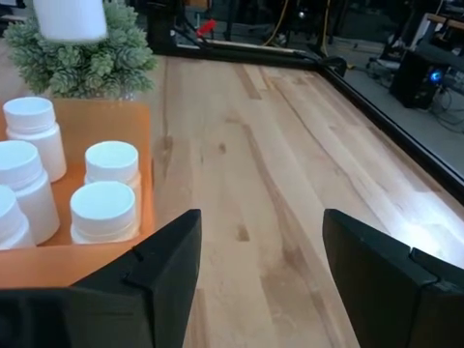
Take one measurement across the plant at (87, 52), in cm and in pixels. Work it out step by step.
Actual size ≈ 13.1 cm
Endpoints: (15, 64), (146, 43)
Apparent size = √((146 − 15)² + (64 − 43)²) = 133 px
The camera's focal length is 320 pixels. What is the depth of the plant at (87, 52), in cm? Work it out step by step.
Depth = focal length × actual size ÷ apparent size = 320 × 13.1 ÷ 133 = 31.5 cm
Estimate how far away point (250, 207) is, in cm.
31.3
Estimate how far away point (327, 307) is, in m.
0.234
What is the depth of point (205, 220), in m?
0.288
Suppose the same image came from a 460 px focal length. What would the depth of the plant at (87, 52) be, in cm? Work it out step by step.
Depth = focal length × actual size ÷ apparent size = 460 × 13.1 ÷ 133 = 45.3 cm
